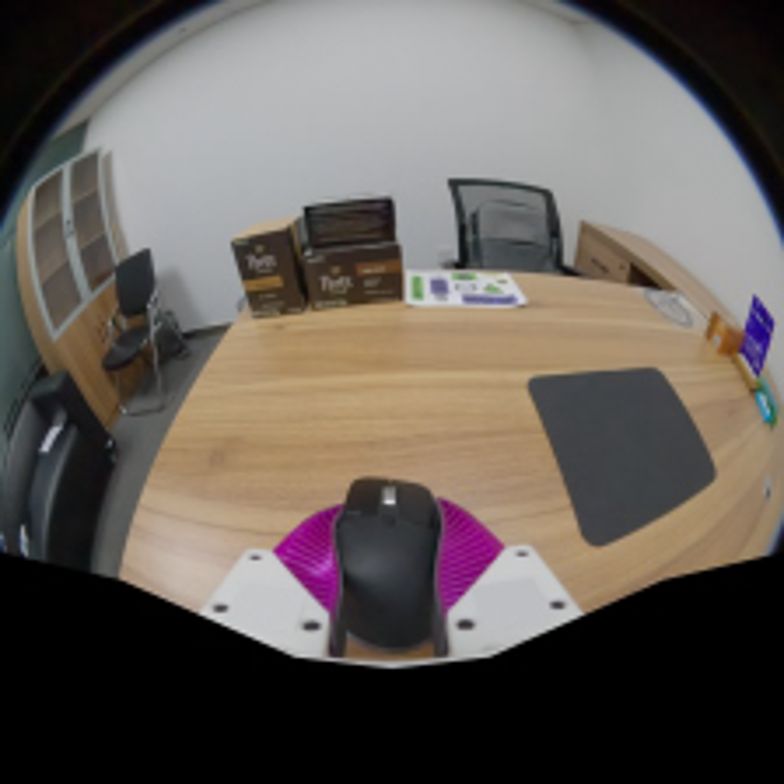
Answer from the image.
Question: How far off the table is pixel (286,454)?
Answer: Its height is 0.000 meters.

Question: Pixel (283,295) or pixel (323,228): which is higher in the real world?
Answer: Pixel (323,228) is higher.

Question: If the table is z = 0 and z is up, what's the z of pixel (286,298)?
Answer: It's 0.029 meters up.

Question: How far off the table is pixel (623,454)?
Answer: It's 0.000 meters up.

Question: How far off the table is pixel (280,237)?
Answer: It's 0.132 meters up.

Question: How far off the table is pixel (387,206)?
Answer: It's 0.152 meters up.

